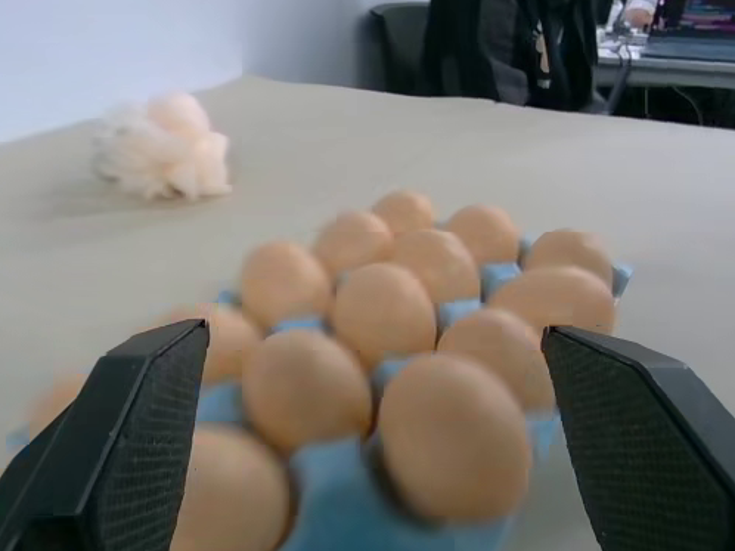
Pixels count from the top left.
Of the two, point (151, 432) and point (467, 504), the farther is point (467, 504).
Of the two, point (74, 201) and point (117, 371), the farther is point (74, 201).
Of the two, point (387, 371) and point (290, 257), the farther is point (290, 257).
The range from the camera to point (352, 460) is 0.164m.
